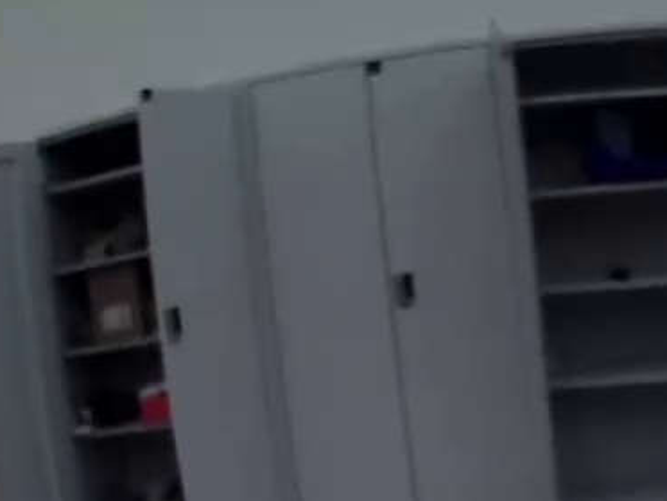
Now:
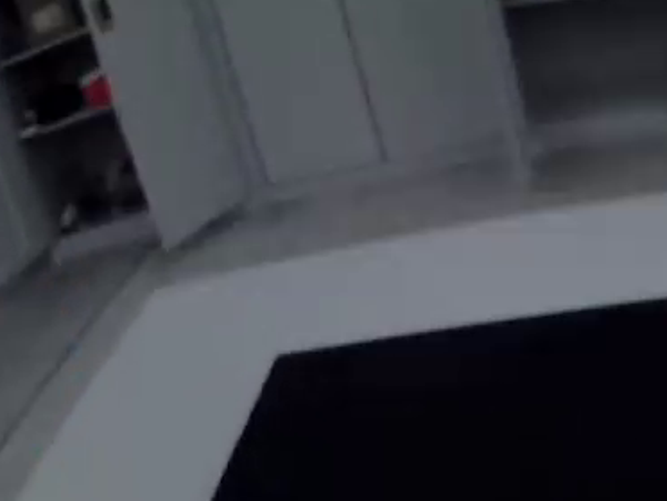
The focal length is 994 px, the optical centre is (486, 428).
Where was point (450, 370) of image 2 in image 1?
out of view
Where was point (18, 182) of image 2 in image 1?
[67, 478]
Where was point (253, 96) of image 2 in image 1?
[304, 446]
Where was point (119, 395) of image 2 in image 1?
out of view
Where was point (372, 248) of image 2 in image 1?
out of view
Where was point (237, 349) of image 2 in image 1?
out of view
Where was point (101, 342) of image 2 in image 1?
out of view
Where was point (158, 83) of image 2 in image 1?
[217, 413]
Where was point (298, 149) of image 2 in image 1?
out of view
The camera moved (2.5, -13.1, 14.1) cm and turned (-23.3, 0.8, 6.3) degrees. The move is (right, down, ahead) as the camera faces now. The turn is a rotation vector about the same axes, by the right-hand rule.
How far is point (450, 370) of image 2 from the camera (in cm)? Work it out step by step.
In image 1: out of view, so can't triangulate
Depth by eye: about 71.4 cm
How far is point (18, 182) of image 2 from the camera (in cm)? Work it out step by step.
In image 1: (67, 478)
Lens distortion: too large to triangulate
Depth by eye: about 363.0 cm
